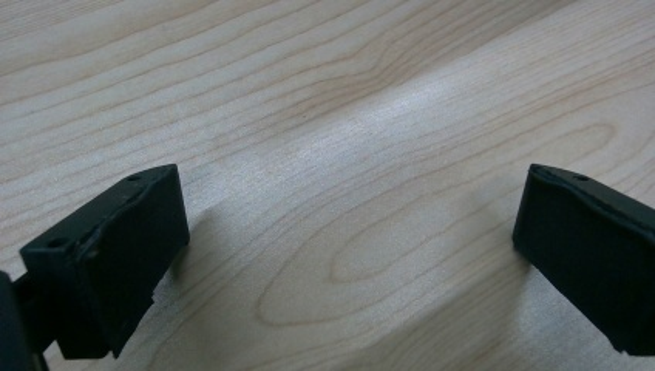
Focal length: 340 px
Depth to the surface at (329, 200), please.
108 millimeters
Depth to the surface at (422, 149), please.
116 millimeters
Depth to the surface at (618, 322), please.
62 millimeters
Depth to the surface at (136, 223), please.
68 millimeters
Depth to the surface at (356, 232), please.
104 millimeters
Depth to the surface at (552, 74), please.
130 millimeters
